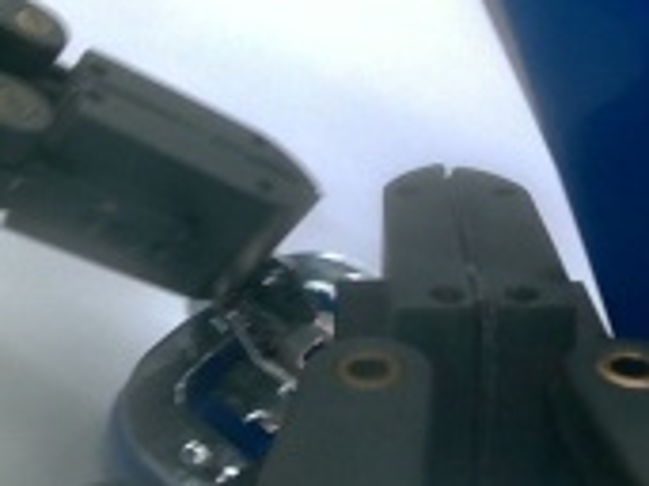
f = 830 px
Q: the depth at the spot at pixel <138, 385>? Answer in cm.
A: 13.9
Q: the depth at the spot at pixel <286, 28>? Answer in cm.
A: 24.8
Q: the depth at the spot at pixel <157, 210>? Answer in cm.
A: 11.6
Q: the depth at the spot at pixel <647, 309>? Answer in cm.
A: 7.5
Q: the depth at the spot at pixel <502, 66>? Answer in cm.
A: 23.7
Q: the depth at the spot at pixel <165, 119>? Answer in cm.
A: 11.6
